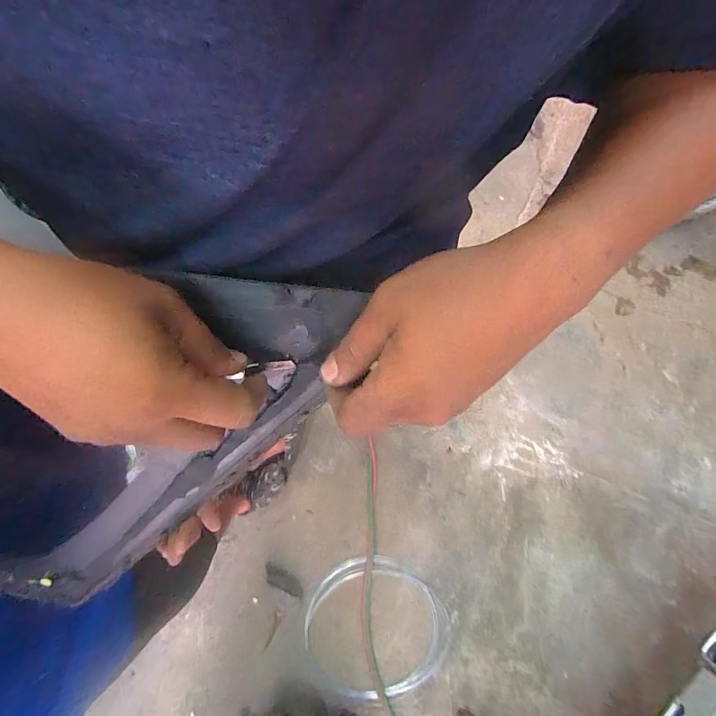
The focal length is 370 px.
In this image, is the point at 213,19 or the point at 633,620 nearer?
the point at 213,19

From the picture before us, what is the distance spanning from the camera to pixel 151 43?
5.50 inches

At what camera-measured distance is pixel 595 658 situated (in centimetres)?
124.3

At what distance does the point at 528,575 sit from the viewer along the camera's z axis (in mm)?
1305

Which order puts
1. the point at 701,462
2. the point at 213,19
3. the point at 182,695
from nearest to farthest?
the point at 213,19 → the point at 182,695 → the point at 701,462

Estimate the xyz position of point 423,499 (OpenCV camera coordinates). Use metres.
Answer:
(0.233, 0.502, 1.328)

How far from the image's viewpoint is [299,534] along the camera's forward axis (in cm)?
127.7

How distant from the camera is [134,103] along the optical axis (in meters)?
0.158

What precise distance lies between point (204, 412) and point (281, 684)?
1439 mm

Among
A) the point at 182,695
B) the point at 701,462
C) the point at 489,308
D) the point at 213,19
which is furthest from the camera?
the point at 701,462

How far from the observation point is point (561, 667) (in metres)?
1.241

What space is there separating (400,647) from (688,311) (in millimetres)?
1670

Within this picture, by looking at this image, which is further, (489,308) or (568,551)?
(568,551)

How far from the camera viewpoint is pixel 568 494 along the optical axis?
1353 millimetres

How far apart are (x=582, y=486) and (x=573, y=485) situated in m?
0.036

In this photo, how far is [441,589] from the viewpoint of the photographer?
129.7 centimetres

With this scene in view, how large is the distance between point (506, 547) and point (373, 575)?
1.568 feet

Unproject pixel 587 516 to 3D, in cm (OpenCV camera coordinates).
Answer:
(81.9, 56.7, 133.9)

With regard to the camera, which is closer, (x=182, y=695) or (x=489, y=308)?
(x=489, y=308)

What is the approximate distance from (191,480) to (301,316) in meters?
0.179

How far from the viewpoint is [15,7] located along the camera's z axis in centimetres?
13.3

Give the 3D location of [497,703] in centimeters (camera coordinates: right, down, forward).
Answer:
(45.6, 113.5, 123.1)

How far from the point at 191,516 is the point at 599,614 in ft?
5.048
